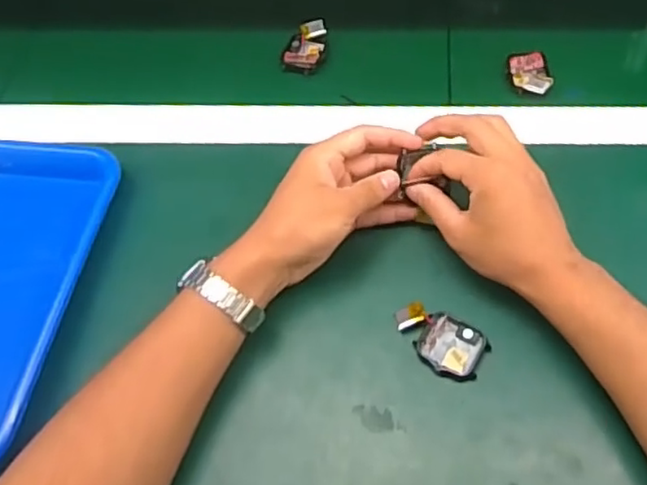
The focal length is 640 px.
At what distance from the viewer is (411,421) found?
0.43m

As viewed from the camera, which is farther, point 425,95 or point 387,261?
point 425,95

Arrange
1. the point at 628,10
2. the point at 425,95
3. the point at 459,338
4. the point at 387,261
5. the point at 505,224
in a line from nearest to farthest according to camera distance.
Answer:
the point at 505,224 → the point at 459,338 → the point at 387,261 → the point at 425,95 → the point at 628,10

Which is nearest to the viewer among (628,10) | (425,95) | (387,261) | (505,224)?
(505,224)

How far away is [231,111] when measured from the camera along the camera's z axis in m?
0.59

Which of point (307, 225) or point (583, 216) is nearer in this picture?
point (307, 225)

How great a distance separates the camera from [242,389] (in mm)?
450

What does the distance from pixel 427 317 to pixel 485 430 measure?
0.274ft

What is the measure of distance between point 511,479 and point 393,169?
0.22 m

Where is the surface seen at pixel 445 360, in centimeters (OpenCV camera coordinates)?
(8.7, 8.1, 44.6)

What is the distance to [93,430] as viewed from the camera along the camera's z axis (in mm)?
403

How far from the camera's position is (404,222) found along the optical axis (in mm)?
500

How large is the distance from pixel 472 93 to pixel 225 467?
35.6 cm

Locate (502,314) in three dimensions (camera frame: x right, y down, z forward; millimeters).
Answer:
(131, 52, 457)

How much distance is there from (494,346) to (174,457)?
0.710 ft

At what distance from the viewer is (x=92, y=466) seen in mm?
393

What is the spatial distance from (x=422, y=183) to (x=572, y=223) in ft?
0.43

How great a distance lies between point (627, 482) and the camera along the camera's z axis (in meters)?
0.39

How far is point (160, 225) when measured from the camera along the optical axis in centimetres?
55.0

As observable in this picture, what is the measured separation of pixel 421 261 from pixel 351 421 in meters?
0.13

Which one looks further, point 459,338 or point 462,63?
point 462,63

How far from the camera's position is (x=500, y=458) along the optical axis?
415mm

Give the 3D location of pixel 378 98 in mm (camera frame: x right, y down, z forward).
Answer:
(51, -131, 570)
